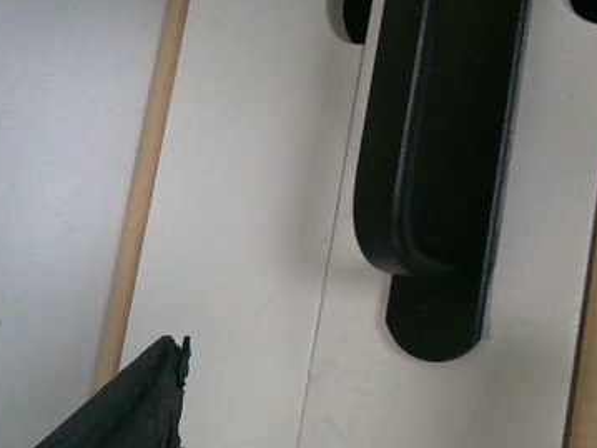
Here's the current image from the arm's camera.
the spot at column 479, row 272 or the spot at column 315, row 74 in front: The spot at column 479, row 272
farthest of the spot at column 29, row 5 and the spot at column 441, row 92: The spot at column 29, row 5
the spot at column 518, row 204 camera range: 159 mm
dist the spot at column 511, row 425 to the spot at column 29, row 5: 232 mm
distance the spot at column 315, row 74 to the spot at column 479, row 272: 95 mm
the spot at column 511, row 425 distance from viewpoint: 153 mm
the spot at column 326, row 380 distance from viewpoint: 197 mm
